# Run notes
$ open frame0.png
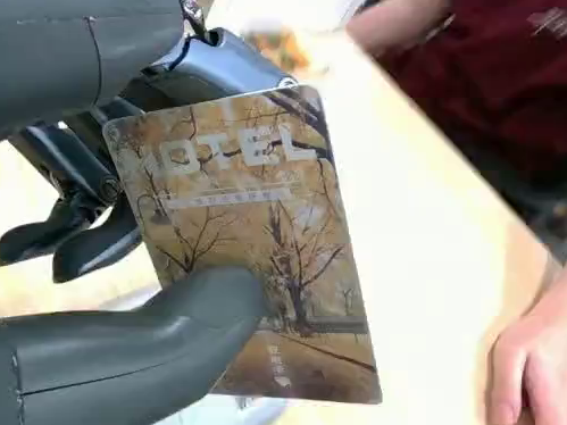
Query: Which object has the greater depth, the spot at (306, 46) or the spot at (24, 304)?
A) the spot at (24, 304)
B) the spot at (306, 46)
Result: B
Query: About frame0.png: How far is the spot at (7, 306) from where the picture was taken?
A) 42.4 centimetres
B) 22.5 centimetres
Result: B
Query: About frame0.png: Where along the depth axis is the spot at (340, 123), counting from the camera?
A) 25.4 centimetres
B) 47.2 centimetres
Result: B
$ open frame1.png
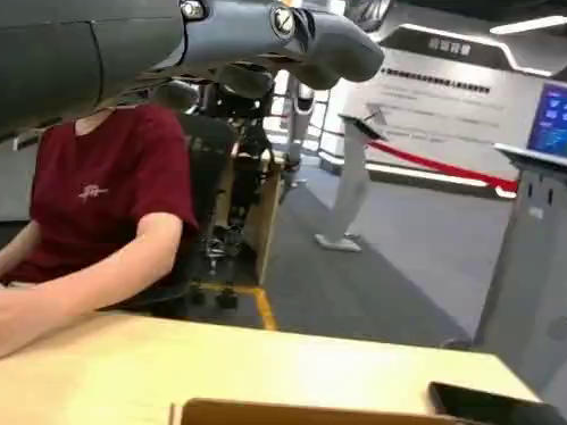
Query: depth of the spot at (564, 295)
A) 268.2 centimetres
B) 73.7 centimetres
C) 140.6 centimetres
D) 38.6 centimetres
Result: C
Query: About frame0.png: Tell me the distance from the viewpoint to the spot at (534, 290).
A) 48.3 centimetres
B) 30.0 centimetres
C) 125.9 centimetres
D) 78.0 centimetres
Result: A
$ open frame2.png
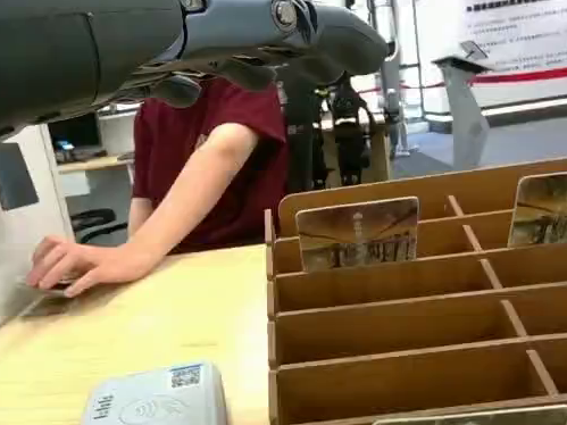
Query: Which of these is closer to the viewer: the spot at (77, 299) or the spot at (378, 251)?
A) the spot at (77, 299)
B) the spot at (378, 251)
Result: B
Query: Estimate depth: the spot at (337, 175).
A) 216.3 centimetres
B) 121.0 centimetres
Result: A
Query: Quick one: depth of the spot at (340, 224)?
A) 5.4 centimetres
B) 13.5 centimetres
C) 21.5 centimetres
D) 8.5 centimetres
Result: C
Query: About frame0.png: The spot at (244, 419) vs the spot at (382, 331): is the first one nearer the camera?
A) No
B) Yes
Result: B
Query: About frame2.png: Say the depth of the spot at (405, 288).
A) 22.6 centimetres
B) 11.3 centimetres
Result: A
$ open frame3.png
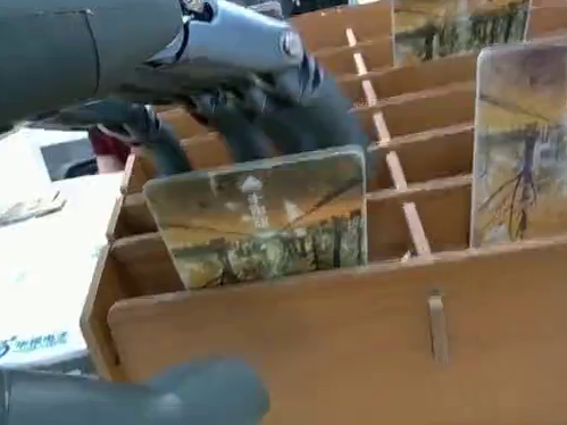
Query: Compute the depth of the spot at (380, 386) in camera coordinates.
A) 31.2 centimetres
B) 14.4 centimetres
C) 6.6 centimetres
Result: B
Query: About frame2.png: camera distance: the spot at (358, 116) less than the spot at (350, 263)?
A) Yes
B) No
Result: B
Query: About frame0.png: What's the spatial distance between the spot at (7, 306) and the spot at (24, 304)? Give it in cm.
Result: 0.7 centimetres
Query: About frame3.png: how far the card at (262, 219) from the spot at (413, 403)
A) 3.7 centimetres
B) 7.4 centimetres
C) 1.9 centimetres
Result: B
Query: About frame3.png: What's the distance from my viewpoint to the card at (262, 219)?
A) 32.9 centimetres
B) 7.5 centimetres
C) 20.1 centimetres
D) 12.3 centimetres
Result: D
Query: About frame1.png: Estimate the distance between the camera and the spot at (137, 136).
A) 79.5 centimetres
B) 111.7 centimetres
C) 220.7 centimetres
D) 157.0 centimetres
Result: A
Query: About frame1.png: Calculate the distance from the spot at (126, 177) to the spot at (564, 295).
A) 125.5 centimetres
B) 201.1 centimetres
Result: A
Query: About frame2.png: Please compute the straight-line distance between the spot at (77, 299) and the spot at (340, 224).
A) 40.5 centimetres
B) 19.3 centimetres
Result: A
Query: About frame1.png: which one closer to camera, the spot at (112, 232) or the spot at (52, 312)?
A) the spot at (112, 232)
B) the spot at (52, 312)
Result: B
